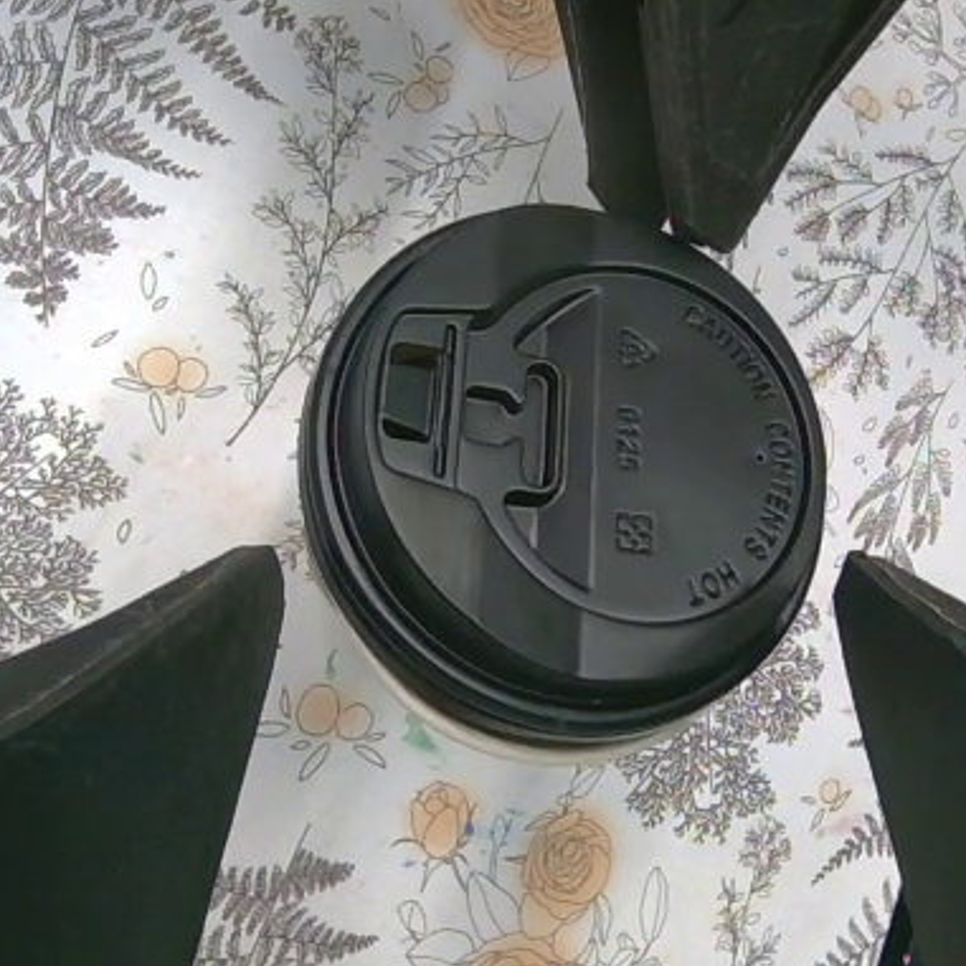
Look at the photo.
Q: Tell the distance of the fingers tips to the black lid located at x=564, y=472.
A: about 2 cm
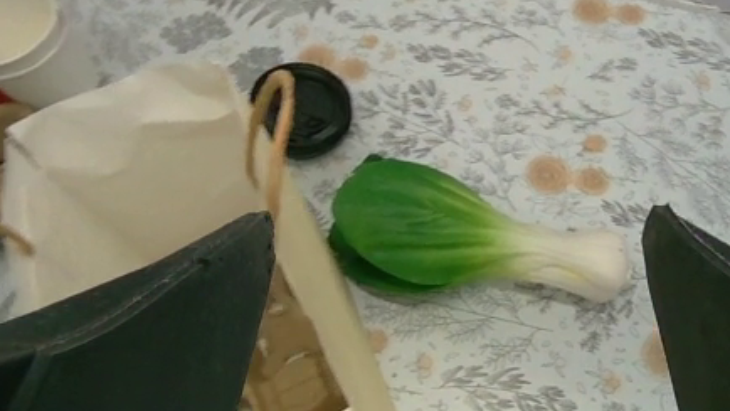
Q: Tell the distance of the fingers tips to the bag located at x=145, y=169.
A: about 29 cm
